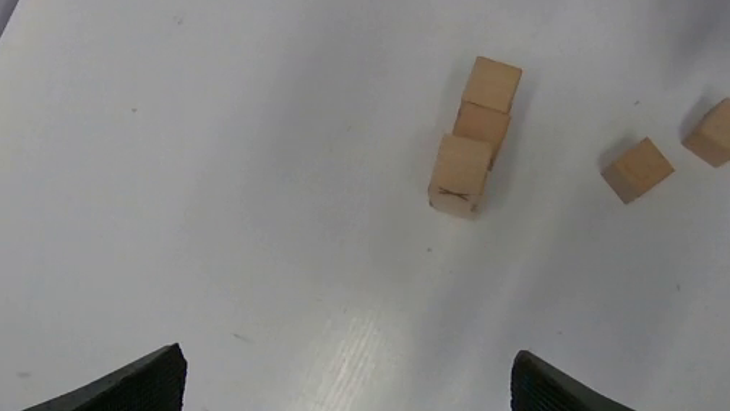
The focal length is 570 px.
(1) How far does the TCP still need to travel forward to reach the level of the tan cube at (726, 129)?
Options: 243 mm | 342 mm | 172 mm | 122 mm
Solution: 243 mm
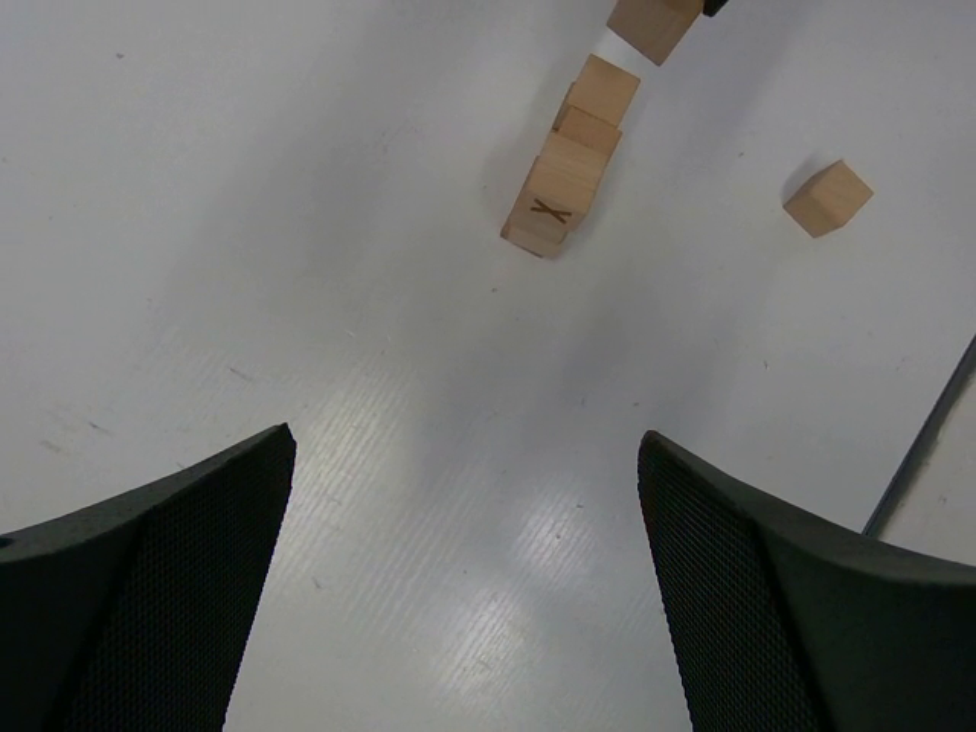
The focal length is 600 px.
(2) How far does the TCP still need to travel forward to reach the level of the tan cube at (834, 194)?
Options: 229 mm | 130 mm
Solution: 229 mm
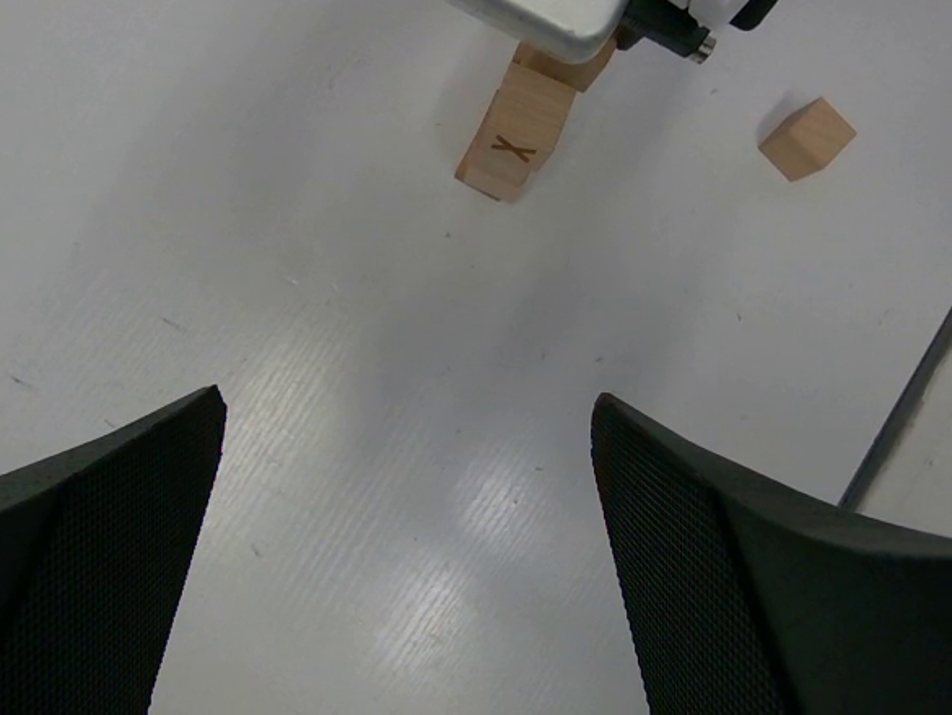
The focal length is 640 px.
(3) How far does the TCP still need to travel forward to reach the level of the tan cube at (816, 132)?
Options: 323 mm | 231 mm | 454 mm
Solution: 231 mm
